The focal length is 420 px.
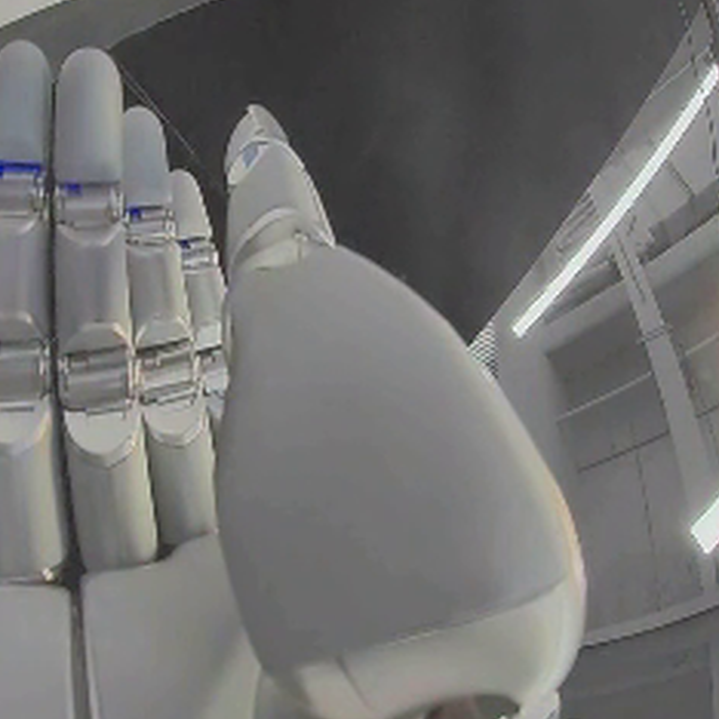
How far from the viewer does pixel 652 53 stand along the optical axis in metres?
1.098

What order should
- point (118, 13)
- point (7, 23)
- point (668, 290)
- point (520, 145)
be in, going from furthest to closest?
point (668, 290), point (520, 145), point (118, 13), point (7, 23)

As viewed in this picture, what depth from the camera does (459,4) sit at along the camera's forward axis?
984mm

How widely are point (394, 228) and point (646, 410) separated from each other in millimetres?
2445

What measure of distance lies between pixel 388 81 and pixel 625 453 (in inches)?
107.62

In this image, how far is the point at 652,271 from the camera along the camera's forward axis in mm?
2709

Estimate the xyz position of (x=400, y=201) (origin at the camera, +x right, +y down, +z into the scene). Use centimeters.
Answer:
(13.8, -39.7, 127.7)

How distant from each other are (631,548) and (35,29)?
3442 millimetres

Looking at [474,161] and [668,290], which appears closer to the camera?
[474,161]

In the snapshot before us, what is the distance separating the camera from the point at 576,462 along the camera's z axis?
116.15 inches

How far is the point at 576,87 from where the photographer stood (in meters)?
1.138

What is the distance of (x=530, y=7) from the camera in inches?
39.40

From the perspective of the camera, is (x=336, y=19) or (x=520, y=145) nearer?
(x=336, y=19)

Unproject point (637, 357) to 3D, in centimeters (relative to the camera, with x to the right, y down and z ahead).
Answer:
(204.5, 5.9, 273.3)

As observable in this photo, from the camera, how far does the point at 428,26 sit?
1009 millimetres

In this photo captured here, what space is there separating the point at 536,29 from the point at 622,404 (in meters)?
2.463

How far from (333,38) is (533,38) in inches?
24.15

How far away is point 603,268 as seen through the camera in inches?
116.02

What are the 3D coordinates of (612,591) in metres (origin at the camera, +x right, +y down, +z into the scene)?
(1.792, 1.341, 2.553)

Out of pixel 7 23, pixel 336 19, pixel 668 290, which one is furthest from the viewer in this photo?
pixel 668 290

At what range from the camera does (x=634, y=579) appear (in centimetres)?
248.0

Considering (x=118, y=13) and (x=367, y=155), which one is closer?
(x=118, y=13)

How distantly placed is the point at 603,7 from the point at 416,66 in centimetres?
66.4
